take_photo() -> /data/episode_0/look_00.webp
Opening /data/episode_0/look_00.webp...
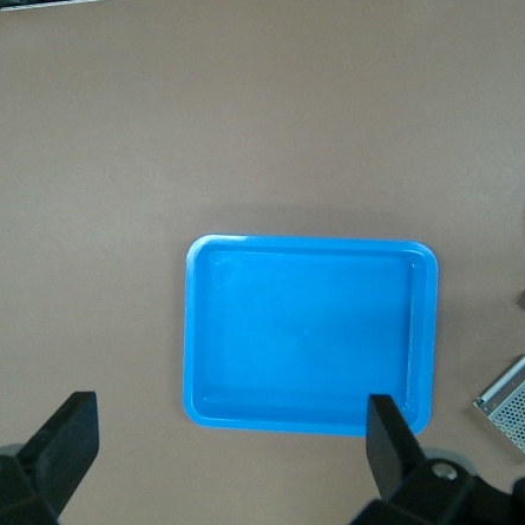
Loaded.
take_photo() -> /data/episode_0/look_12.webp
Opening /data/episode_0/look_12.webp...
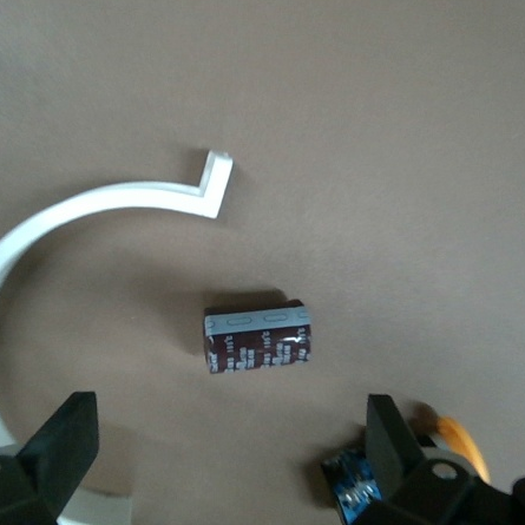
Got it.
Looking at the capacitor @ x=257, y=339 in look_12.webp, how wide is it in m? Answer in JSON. {"result_m": 0.026}
